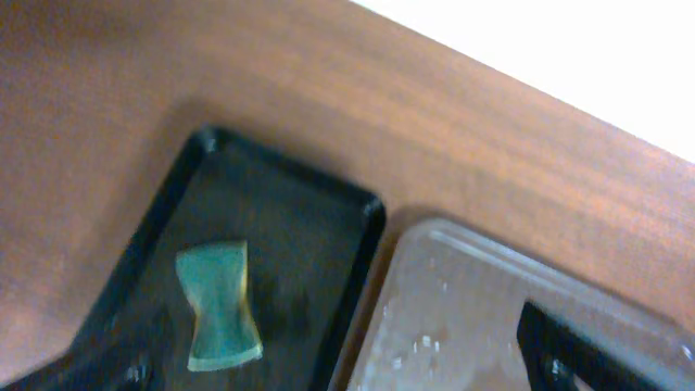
> What's the lateral misalignment of the black tray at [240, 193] relative to the jaws?
a. right: 10 cm
b. left: 10 cm
b.
> What's the approach distance from the fingertips to the black tray?
a. 23 cm
b. 41 cm
c. 13 cm
d. 7 cm
a.
